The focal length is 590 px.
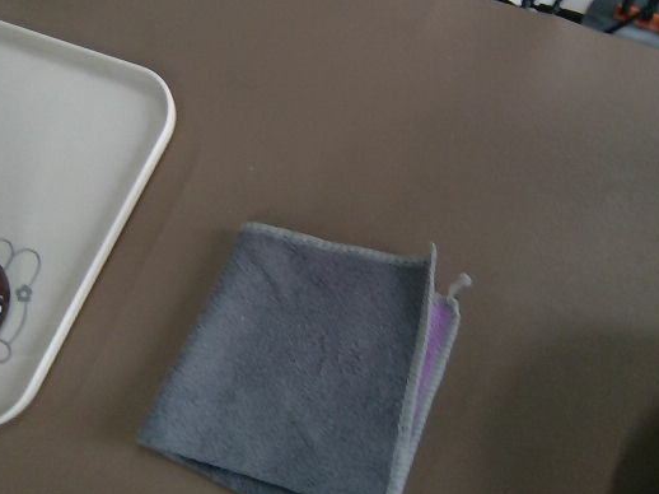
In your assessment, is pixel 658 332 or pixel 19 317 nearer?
pixel 658 332

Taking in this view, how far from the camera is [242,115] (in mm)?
376

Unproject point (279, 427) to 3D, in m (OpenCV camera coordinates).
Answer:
(-0.026, 0.092, 0.301)

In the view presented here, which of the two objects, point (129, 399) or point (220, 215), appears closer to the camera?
point (129, 399)

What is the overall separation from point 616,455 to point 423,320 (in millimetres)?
114

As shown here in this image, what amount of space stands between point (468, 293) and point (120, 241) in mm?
207

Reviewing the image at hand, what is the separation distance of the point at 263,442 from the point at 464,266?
14.3cm

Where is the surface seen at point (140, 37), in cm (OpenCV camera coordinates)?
(-12.7, -14.1, 40.4)

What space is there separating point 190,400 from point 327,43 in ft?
0.774

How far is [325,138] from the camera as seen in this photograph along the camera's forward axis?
1.185ft

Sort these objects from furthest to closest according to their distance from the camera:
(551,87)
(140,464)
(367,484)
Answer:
(551,87) → (140,464) → (367,484)

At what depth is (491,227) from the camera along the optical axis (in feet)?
1.076

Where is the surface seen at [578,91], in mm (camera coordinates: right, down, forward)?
(148, -93, 349)

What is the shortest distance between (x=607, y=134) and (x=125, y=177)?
0.288m

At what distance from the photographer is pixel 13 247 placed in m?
0.359

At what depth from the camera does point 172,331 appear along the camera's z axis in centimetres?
33.2

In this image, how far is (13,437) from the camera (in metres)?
0.324

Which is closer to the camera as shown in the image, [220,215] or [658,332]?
[658,332]

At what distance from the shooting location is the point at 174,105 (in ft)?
1.262

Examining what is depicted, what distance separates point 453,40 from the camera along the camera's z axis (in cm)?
37.2

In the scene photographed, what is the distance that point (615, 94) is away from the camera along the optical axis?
34.5 centimetres

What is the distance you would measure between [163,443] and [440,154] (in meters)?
0.222

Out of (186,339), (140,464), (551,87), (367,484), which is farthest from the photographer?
(551,87)
